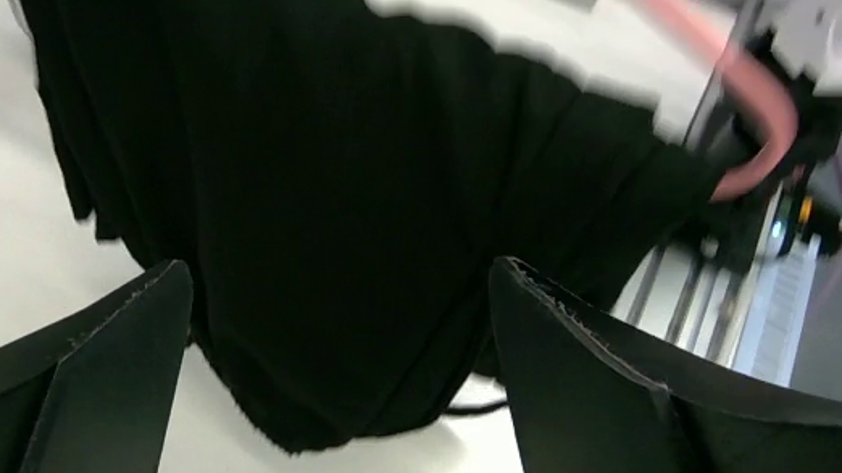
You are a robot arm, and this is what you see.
The trousers located at (342, 196) lies ahead of the gripper tips, along the gripper axis, by 0.046 m.
